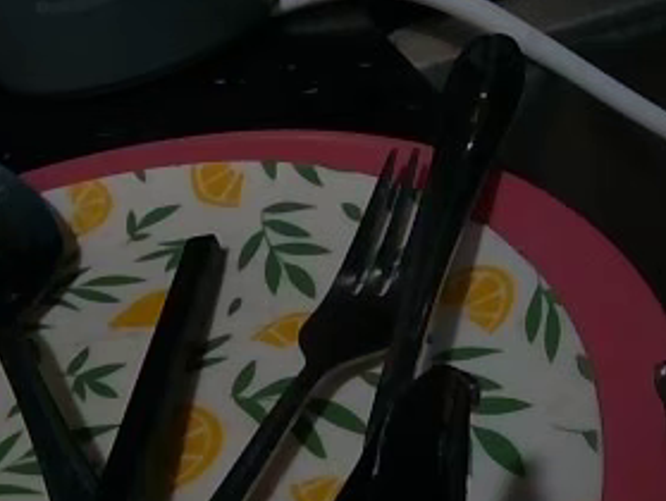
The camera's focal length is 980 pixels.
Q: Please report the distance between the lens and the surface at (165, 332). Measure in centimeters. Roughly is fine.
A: around 19 centimeters
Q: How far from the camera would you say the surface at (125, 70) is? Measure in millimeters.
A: around 324 millimeters
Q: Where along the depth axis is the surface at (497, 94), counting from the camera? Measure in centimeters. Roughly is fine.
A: around 18 centimeters
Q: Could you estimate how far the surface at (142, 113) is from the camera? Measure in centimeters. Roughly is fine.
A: around 32 centimeters
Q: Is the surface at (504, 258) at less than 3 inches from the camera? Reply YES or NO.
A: NO
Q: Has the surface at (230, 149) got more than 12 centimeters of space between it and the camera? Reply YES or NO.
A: YES
